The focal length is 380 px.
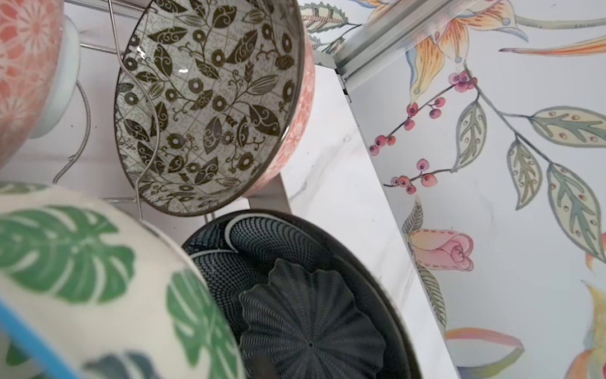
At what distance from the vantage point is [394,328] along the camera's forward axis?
0.125 metres

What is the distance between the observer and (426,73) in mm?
486

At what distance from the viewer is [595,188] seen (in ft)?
1.323

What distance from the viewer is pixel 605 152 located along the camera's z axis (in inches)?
15.64

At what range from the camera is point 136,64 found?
19.4 cm

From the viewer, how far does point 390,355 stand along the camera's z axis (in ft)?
0.485

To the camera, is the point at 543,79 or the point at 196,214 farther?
the point at 543,79

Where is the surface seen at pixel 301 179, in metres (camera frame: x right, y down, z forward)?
(-0.005, -0.009, 0.340)

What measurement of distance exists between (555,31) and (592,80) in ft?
0.184

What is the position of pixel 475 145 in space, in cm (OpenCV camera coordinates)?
(18.6, -4.9, 46.0)

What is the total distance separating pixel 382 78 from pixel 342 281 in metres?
0.407

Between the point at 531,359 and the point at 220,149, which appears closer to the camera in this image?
the point at 220,149

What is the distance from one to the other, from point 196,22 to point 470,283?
1.347 feet

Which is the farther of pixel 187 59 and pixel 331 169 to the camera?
pixel 331 169

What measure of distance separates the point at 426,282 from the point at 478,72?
23.8cm

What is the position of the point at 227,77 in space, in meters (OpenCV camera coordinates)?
(-0.046, -0.062, 0.214)

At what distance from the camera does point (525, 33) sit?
42.5 cm

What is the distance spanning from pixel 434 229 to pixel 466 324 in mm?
102

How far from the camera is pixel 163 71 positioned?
0.205 metres

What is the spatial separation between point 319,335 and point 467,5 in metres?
0.414

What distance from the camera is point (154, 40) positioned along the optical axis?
19.5 centimetres

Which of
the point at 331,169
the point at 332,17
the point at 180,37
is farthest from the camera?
the point at 332,17

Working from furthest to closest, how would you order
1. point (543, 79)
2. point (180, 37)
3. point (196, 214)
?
1. point (543, 79)
2. point (180, 37)
3. point (196, 214)
